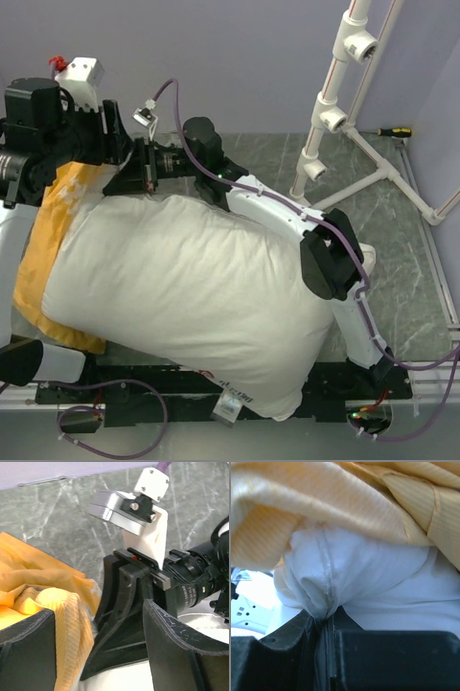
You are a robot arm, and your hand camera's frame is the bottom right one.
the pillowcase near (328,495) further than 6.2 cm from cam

yes

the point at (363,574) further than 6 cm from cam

yes

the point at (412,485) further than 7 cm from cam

yes

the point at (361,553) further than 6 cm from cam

yes

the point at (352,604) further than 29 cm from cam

no

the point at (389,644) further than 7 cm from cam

no

